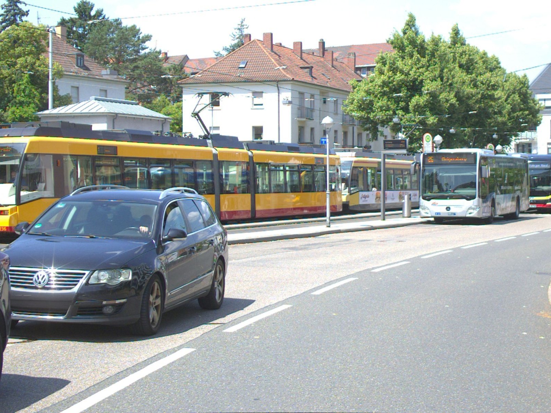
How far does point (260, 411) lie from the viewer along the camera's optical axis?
797 centimetres

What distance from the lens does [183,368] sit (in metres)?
9.80

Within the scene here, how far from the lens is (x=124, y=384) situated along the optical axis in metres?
8.96

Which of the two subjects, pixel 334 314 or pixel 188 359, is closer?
pixel 188 359

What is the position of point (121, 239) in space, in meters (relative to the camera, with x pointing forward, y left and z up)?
(12.35, 1.61, -0.34)

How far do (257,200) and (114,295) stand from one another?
3527 centimetres

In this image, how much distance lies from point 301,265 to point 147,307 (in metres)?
10.2

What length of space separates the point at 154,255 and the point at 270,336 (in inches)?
57.2

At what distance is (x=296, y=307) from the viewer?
14966 millimetres

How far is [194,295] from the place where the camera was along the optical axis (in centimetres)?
1321

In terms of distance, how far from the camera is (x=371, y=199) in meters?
60.9

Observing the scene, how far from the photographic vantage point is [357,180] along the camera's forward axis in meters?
61.5

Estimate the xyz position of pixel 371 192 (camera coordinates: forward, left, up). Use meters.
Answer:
(61.07, -4.99, 0.73)

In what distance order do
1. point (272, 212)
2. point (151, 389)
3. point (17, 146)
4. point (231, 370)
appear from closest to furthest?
point (151, 389)
point (231, 370)
point (17, 146)
point (272, 212)

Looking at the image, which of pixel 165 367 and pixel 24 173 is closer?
pixel 165 367

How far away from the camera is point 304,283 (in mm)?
18471

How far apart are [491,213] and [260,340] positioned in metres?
36.4

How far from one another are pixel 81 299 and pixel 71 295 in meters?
0.20

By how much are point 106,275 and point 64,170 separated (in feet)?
75.0

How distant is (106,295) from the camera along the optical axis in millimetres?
11388

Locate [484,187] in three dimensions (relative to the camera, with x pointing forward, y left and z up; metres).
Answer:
(46.66, -8.26, 0.75)

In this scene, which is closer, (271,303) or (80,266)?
(80,266)

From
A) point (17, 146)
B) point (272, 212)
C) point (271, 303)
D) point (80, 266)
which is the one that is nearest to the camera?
point (80, 266)
